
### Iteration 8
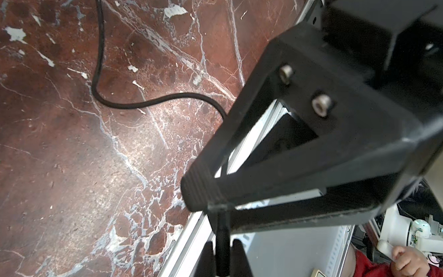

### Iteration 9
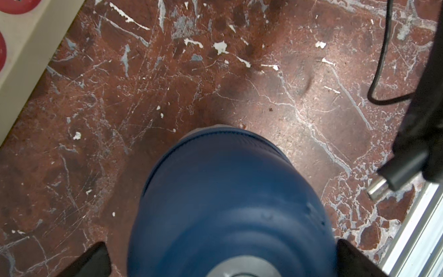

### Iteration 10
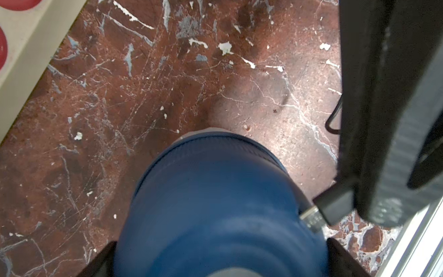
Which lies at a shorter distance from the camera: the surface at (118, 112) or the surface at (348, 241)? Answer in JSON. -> {"estimate": "surface at (118, 112)"}
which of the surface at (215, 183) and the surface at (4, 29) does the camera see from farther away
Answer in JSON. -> {"estimate": "surface at (4, 29)"}
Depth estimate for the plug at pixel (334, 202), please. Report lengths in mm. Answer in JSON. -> {"estimate_mm": 74}
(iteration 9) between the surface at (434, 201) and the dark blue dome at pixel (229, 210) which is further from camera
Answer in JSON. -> {"estimate": "surface at (434, 201)"}
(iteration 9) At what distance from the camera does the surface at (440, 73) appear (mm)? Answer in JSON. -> {"estimate_mm": 64}
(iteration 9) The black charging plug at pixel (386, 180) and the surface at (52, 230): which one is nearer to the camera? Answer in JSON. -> {"estimate": "black charging plug at pixel (386, 180)"}
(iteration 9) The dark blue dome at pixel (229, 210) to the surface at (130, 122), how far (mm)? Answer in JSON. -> {"estimate_mm": 128}
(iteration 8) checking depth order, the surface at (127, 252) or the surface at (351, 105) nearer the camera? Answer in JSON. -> {"estimate": "surface at (351, 105)"}
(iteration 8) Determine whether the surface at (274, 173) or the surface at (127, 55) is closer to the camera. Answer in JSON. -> {"estimate": "surface at (274, 173)"}
